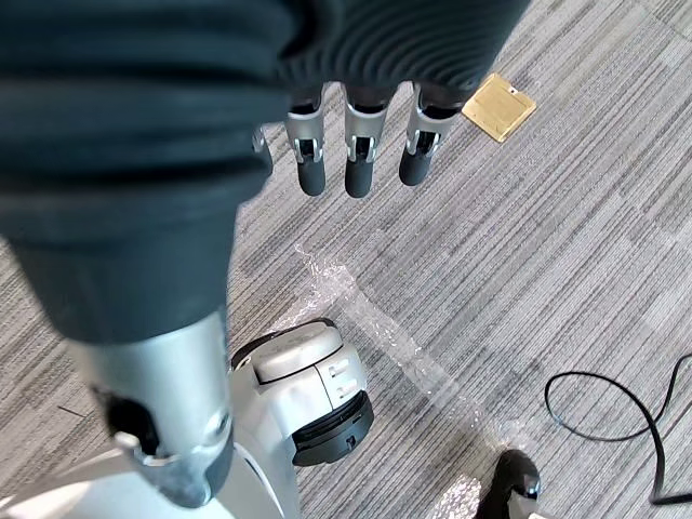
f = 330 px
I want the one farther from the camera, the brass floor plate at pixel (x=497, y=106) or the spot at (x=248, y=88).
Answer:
the brass floor plate at pixel (x=497, y=106)
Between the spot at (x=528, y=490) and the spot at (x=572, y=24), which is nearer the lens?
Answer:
the spot at (x=528, y=490)
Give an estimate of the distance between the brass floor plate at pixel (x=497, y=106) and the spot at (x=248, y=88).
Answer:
about 815 mm
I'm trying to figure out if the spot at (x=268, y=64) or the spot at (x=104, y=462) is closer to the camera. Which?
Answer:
the spot at (x=268, y=64)
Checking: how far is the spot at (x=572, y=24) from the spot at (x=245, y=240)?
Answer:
about 903 mm
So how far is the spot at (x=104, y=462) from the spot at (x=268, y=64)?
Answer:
about 187 mm
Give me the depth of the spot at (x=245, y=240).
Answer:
about 686 mm
